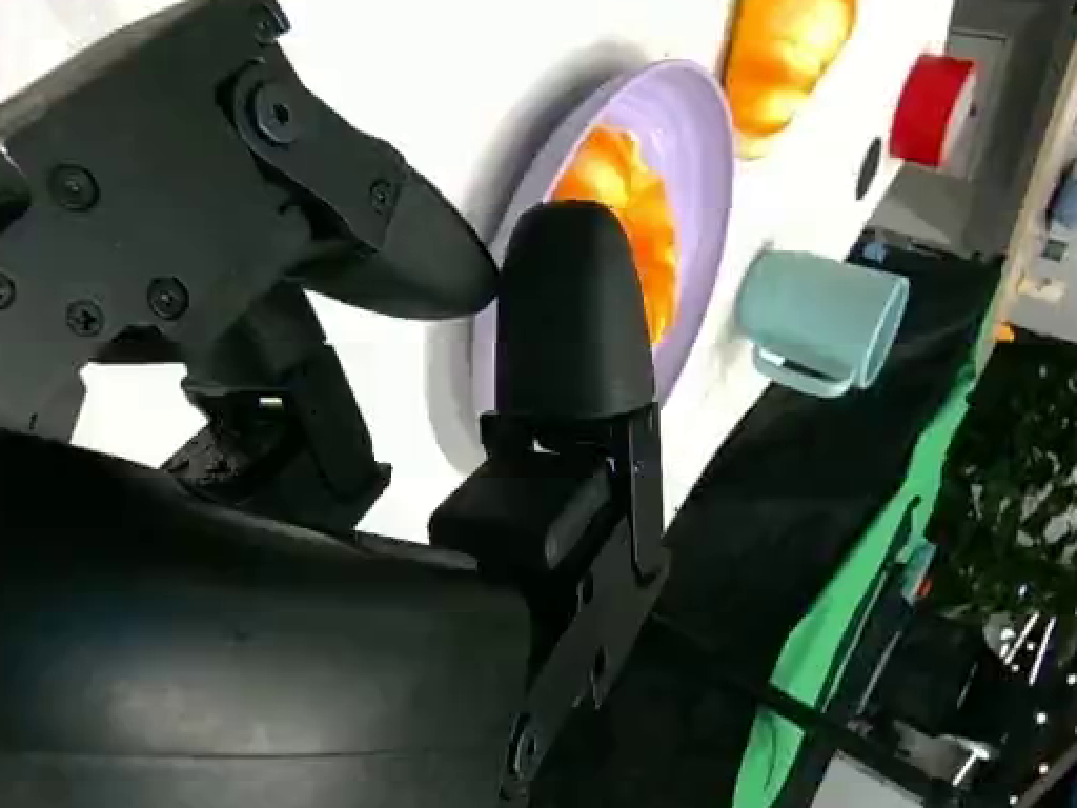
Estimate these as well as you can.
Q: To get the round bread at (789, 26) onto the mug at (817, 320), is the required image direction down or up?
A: Down
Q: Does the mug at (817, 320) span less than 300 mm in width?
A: Yep
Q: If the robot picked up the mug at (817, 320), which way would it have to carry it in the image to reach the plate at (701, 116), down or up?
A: Up
